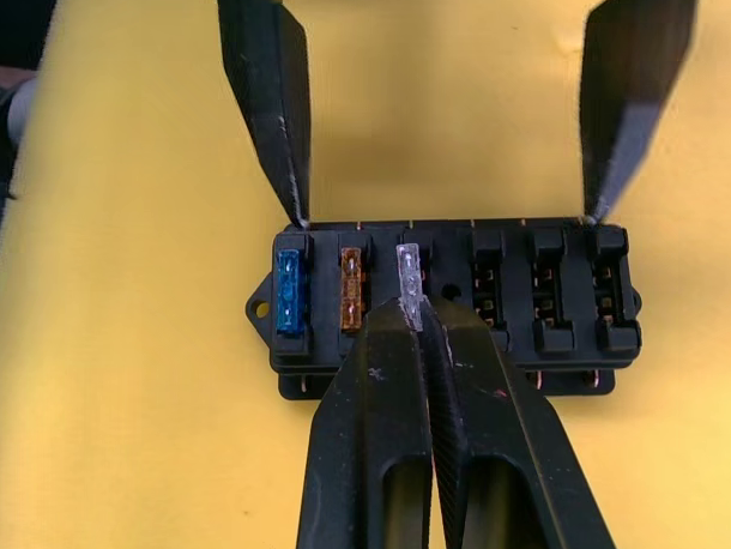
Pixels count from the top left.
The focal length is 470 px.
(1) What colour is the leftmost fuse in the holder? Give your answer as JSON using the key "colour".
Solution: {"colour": "blue"}
(2) Give me the range from the camera to the spot at pixel (562,478). [cm]
Solution: 5.7 centimetres
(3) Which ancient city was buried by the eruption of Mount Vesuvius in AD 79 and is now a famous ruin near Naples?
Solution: Pompeii
(4) I'm checking: the amber fuse seen at (351,293) further than 20 centimetres from the camera? True or false?
Solution: false
(5) I'd like to know the distance between the black fuse box seen at (491,302) and the grey fuse seen at (409,270). [cm]
Solution: 2.7 centimetres
(6) Estimate depth: the blue fuse seen at (290,291). [cm]
Solution: 11.5 centimetres
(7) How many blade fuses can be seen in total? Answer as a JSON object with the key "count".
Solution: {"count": 3}
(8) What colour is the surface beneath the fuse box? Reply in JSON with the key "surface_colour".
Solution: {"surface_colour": "yellow"}
